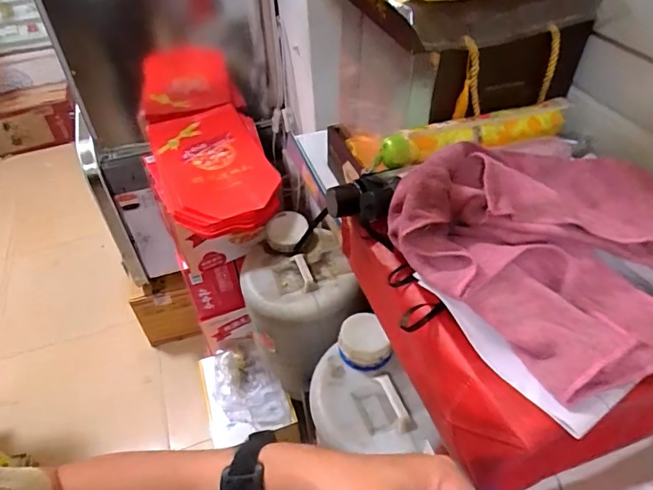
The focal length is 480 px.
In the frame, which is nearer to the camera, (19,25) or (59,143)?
(19,25)

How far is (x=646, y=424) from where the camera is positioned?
1.629ft

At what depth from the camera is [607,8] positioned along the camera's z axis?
55.7cm

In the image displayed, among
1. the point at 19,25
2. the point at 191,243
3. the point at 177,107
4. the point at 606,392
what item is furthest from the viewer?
the point at 19,25

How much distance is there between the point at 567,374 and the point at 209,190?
0.85m

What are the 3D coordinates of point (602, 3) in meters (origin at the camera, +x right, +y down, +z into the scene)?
(0.323, -0.282, 0.555)

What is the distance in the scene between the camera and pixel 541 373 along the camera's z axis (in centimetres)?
39.5

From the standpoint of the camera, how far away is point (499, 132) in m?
0.57

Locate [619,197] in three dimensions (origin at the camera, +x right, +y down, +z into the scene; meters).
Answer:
(0.310, -0.051, 0.503)

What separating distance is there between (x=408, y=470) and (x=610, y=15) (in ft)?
1.84

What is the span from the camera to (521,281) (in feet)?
1.40

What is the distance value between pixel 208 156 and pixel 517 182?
0.85 m

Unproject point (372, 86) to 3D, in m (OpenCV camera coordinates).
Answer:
(0.093, -0.323, 0.967)

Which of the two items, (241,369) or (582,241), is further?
(241,369)

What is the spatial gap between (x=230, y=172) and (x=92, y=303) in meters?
1.14

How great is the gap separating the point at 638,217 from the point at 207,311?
109.2 centimetres

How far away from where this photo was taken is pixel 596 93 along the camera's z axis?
628mm

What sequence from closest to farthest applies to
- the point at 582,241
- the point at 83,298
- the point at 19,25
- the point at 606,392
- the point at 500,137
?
the point at 606,392 → the point at 582,241 → the point at 500,137 → the point at 83,298 → the point at 19,25

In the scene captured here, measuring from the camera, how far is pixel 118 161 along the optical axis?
4.195 ft

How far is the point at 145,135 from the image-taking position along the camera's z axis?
4.019 ft

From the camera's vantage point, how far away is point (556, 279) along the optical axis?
1.452ft

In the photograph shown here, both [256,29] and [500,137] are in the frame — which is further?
[256,29]

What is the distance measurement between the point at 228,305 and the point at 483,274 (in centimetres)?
101.4
